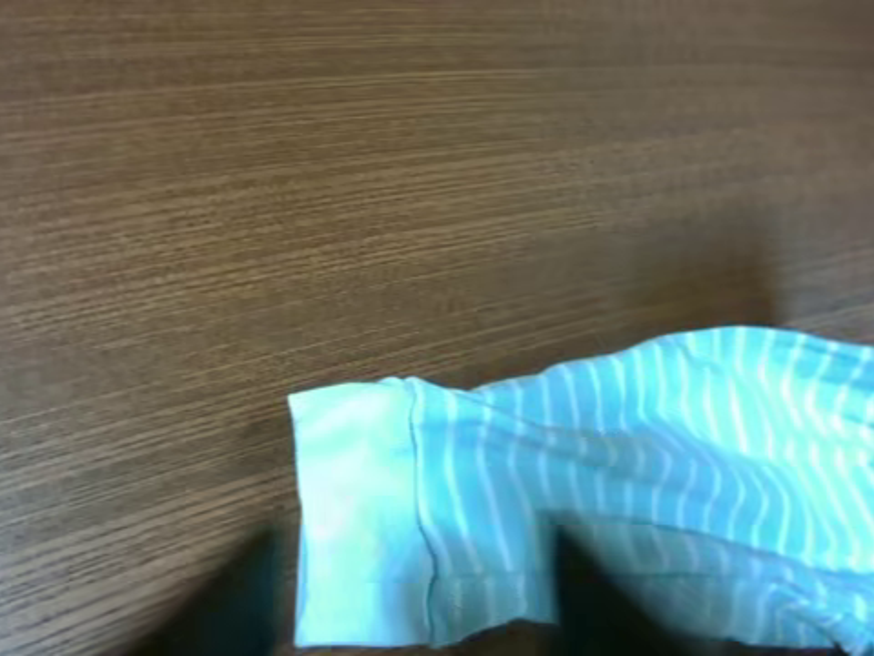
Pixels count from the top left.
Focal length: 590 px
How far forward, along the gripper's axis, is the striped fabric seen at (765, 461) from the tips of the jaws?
9.2 centimeters
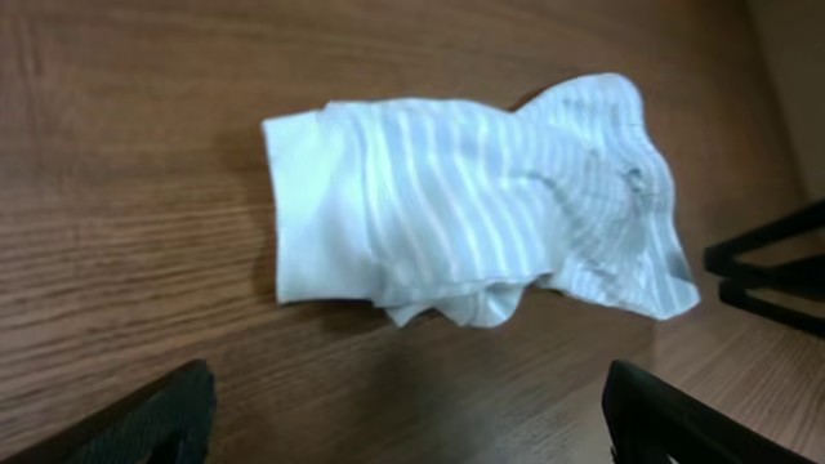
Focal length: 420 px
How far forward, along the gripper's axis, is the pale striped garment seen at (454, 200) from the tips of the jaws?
7.6 centimeters
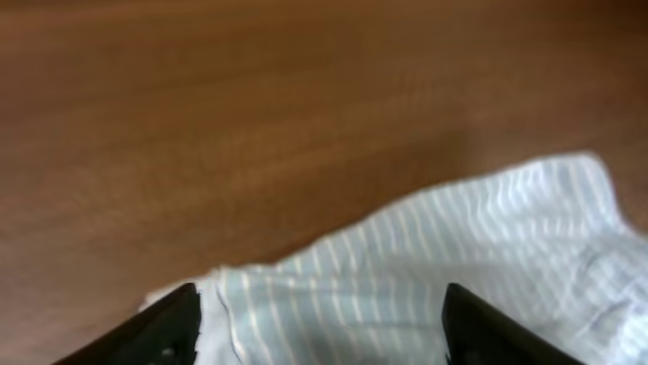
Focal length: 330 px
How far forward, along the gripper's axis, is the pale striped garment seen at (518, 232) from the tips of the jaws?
10.6 centimeters
